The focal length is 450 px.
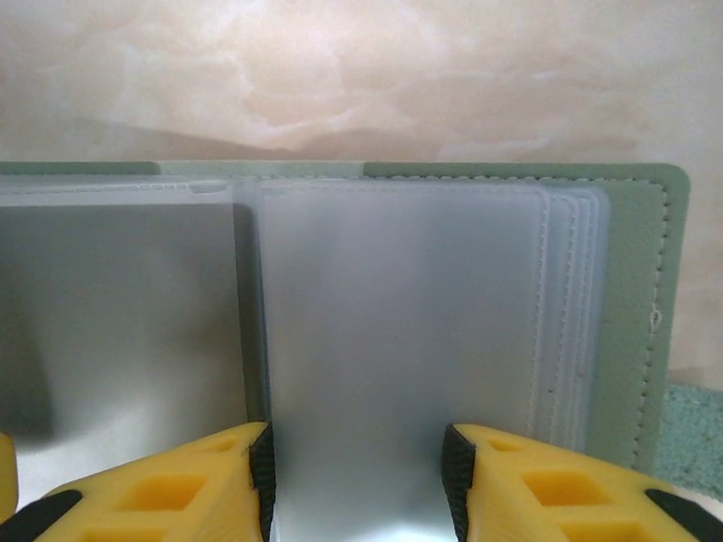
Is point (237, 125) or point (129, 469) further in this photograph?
point (237, 125)

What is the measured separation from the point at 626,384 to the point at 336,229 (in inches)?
2.47

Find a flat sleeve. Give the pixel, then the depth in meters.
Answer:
(384, 326), 0.084 meters

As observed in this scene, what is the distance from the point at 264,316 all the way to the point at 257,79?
4.8 cm

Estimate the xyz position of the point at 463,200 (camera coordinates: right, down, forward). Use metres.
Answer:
(0.018, -0.014, 0.080)

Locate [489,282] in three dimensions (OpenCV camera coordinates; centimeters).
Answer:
(2.3, 0.1, 8.1)

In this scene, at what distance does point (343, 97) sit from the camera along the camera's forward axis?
8.8 centimetres

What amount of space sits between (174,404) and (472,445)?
60 mm

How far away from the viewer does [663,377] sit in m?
0.084

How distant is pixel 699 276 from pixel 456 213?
4.9 cm

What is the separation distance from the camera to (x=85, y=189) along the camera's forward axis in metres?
0.089

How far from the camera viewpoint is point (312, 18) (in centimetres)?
8.6

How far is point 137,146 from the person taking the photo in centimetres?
9.5

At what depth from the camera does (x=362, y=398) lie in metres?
0.086

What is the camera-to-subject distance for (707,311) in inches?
3.35

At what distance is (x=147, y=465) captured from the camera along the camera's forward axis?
0.071 meters
